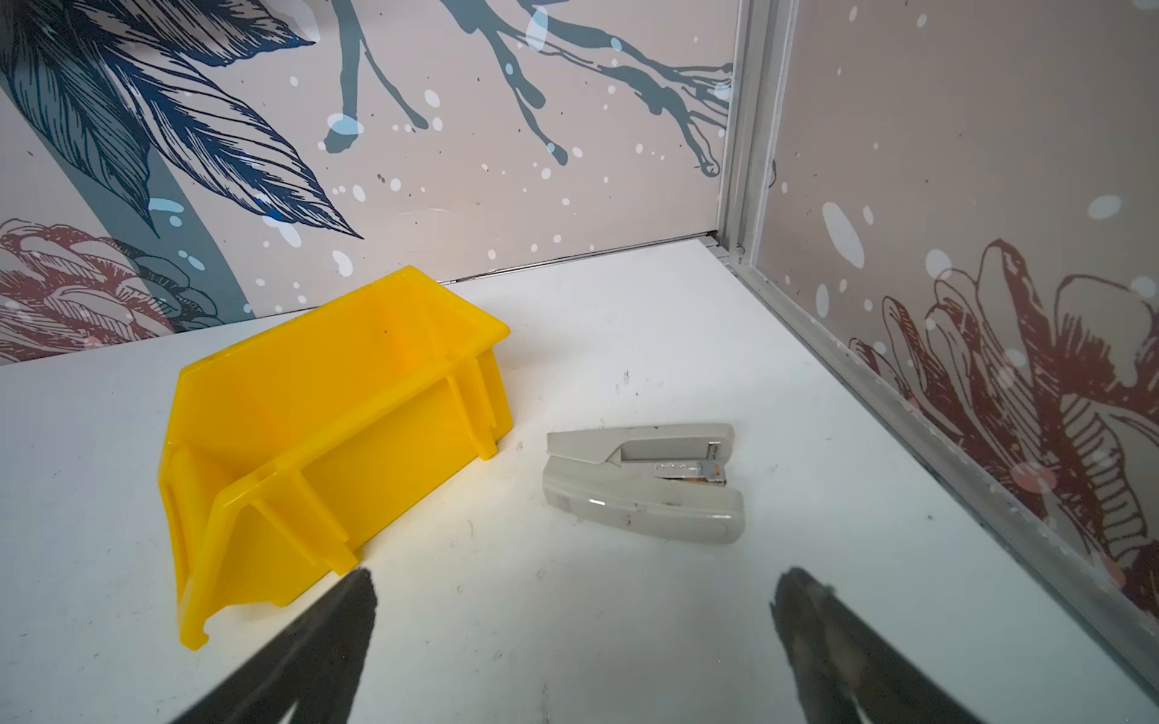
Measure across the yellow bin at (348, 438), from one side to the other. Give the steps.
True size ≈ 13.3 cm
Edge pixels: (269, 330), (370, 537)
Size in the image = √((370 − 269)² + (537 − 330)²) = 230 px
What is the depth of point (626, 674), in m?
0.167
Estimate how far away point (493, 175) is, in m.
0.436
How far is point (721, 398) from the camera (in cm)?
27.5
